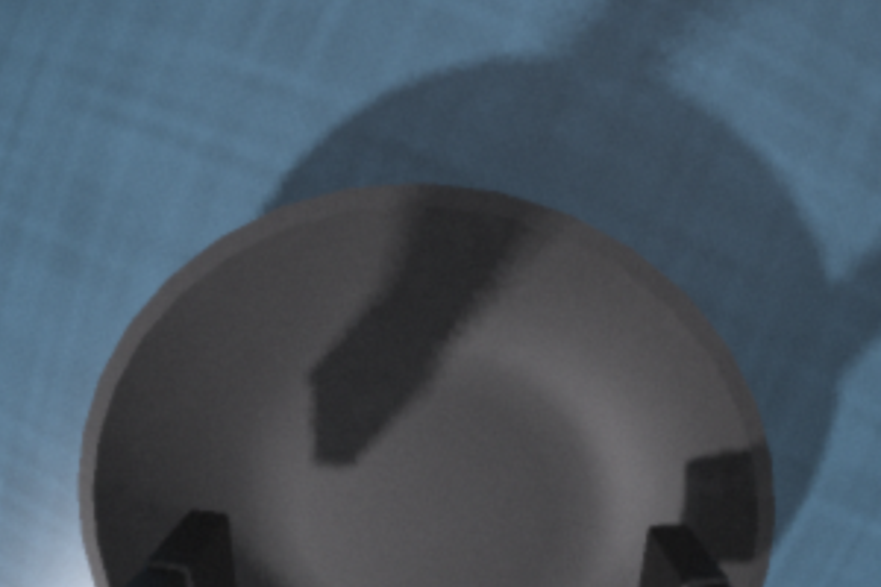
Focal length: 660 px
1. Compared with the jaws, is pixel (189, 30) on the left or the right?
Left
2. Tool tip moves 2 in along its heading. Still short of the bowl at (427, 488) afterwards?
Nope
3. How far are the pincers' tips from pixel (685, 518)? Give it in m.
Roughly 0.043 m
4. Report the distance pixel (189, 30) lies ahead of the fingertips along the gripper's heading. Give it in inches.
Roughly 1.0 in
